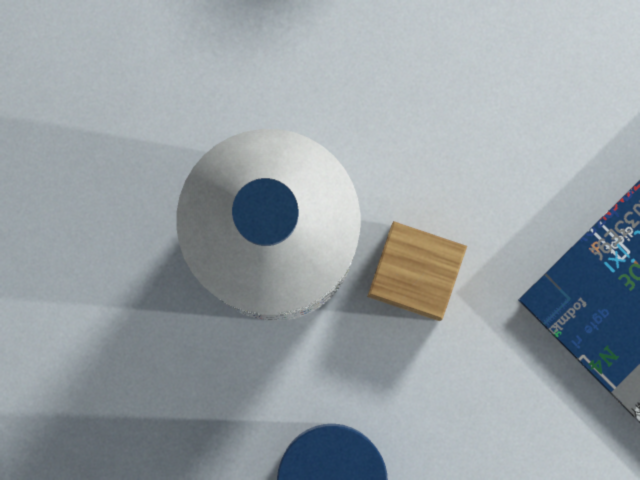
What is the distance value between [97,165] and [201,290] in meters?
0.091

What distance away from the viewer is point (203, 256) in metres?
1.299

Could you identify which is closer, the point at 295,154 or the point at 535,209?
the point at 295,154

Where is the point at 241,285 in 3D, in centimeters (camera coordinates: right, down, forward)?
(-3.7, 2.1, 129.6)

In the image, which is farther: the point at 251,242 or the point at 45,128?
the point at 45,128

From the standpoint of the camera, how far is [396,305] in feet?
4.995

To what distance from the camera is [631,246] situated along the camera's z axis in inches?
60.41

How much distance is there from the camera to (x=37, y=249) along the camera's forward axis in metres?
1.549

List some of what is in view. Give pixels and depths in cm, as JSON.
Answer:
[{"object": "block", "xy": [417, 271], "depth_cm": 150.6}]

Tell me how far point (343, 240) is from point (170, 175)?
267mm

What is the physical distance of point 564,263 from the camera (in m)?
1.534

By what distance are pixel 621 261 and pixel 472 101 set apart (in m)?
0.123

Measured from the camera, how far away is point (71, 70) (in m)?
1.553

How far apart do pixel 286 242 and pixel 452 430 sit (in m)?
0.314

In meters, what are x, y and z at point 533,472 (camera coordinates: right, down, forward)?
(0.119, 0.130, 1.543)

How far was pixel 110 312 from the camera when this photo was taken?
1547mm

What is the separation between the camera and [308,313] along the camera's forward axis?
1.538 m

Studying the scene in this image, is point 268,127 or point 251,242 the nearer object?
point 251,242
